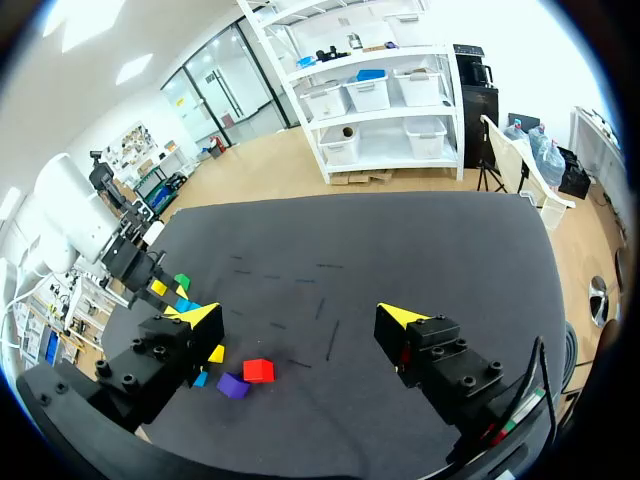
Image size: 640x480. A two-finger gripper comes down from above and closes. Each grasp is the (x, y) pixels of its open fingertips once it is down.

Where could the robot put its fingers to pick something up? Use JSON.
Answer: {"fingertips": [[261, 390], [262, 355]]}

